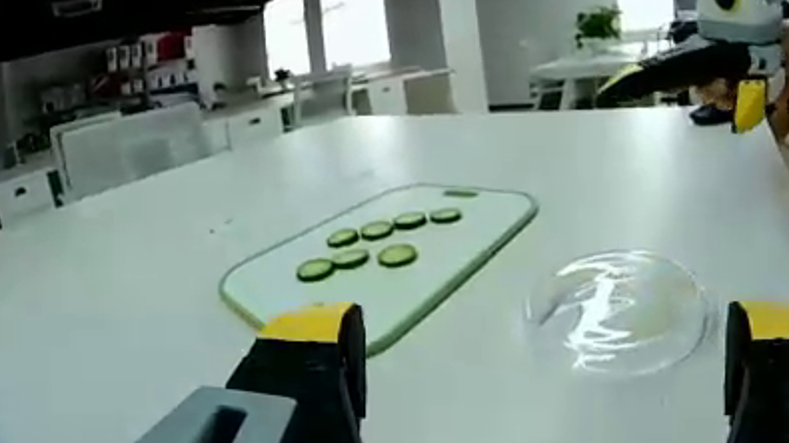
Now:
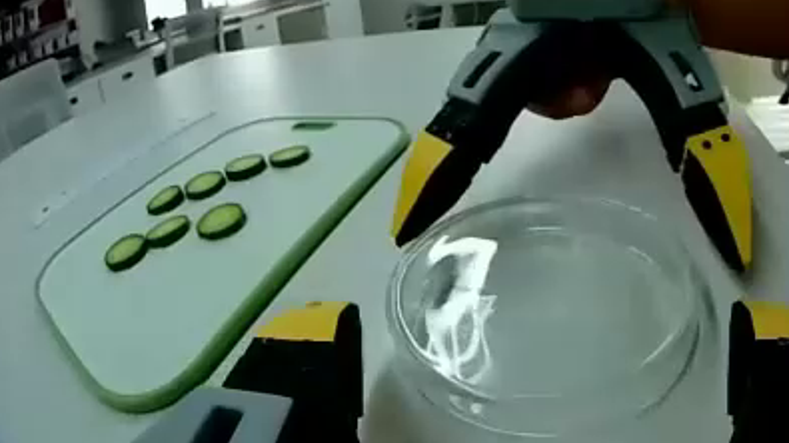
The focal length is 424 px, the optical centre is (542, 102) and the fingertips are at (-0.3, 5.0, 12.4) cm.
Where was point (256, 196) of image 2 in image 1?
[423, 241]
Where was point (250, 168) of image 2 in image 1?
[414, 222]
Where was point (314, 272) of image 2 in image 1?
[469, 292]
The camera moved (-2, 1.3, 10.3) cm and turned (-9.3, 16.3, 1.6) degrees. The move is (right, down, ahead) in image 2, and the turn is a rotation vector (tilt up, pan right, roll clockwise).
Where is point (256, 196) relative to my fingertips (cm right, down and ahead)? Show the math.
Match in image 1: (423, 241)
Lens distortion: too large to triangulate
Depth by eye ≈ 21.1 cm
Right of the camera ≈ -17.4 cm
Down from the camera ≈ 5.8 cm
From the fingertips = (right, down, depth) - fingertips = (-17.4, 5.8, 21.1) - (-0.3, 5.0, 12.4) = (-17.1, 0.8, 8.7) cm
Would the fingertips close on that exact spot? no
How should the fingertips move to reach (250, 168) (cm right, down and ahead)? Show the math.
Match in image 1: (414, 222)
Lens distortion: too large to triangulate
Depth by eye ≈ 23.6 cm
Right of the camera ≈ -19.9 cm
Down from the camera ≈ 4.5 cm
From the fingertips = (right, down, depth) - fingertips = (-19.9, 4.5, 23.6) - (-0.3, 5.0, 12.4) = (-19.6, -0.5, 11.2) cm
Would the fingertips close on that exact spot? no
